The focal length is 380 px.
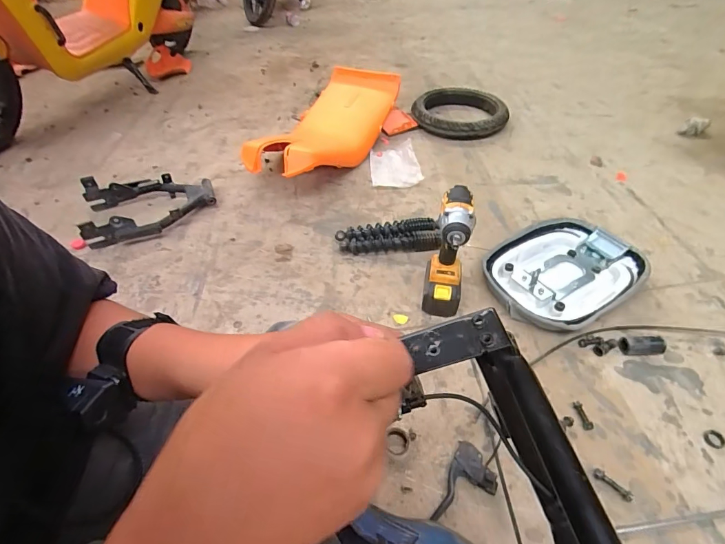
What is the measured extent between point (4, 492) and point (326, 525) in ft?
0.92

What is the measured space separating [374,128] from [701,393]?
1.16 m

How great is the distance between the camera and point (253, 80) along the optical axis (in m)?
1.84

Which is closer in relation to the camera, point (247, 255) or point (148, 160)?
point (247, 255)

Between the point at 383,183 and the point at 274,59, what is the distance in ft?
4.33

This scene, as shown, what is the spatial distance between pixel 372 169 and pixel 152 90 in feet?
3.79

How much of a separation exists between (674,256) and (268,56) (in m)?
2.04

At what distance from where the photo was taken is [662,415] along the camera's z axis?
27.03 inches

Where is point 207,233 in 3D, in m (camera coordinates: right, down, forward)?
(-0.427, -0.107, 1.059)

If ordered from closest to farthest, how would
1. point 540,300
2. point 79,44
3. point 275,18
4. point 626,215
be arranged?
point 540,300 < point 626,215 < point 79,44 < point 275,18

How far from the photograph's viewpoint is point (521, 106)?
5.244 feet

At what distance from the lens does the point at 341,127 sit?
143.2 centimetres

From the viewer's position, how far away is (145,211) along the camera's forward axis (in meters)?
1.14

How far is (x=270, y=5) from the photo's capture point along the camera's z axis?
93.21 inches

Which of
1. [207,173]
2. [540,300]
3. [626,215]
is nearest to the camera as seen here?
[540,300]

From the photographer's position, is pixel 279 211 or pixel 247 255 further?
pixel 279 211

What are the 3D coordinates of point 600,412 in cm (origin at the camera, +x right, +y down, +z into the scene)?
(42.4, 25.0, 68.8)

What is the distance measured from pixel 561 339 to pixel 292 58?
195.8cm

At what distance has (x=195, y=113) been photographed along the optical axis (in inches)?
62.57

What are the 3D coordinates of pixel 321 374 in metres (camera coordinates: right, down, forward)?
(-0.015, 0.038, 0.144)

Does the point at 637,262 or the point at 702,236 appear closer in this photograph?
the point at 637,262

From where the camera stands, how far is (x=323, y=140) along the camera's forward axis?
143.6cm

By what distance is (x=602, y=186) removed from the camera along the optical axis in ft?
3.96
